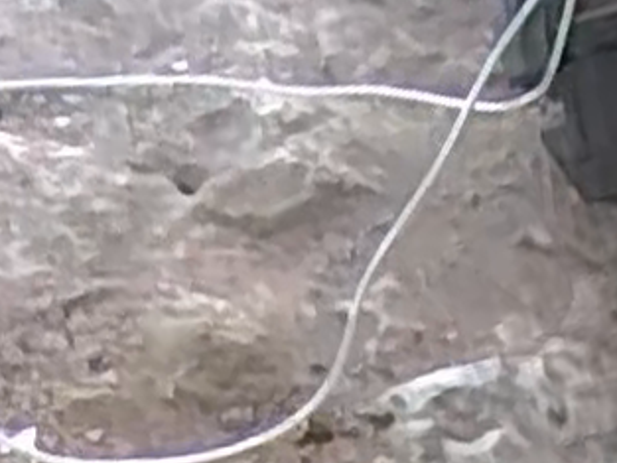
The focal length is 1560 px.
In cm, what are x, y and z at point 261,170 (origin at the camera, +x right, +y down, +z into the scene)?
(-3.0, -3.8, 97.4)

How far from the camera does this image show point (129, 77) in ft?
3.22

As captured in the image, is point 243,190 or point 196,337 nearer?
point 196,337

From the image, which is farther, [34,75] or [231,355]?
[34,75]

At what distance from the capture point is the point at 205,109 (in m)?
0.99

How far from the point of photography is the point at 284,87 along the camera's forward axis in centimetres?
102.1

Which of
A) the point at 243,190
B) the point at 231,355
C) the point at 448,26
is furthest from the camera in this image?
the point at 448,26

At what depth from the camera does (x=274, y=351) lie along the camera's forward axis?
85.0 cm

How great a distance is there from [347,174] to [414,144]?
3.17 inches

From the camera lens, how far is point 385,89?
1.01 m

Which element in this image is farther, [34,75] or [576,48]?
[34,75]

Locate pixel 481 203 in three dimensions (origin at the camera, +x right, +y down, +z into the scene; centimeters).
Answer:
(10.8, -1.7, 99.3)

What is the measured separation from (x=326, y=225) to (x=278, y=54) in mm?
144

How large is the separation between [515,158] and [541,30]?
6.26 inches

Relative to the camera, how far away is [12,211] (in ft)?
2.95

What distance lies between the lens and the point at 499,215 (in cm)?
100.2

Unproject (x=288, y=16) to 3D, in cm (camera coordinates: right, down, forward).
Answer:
(-1.3, -14.6, 105.9)

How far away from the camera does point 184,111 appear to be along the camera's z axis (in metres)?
0.98

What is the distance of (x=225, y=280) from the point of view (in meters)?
0.90

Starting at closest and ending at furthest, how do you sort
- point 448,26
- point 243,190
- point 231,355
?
point 231,355
point 243,190
point 448,26

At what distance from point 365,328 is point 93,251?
160 mm

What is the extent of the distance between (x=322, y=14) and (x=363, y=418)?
32.3cm

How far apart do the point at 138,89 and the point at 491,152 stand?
0.747ft
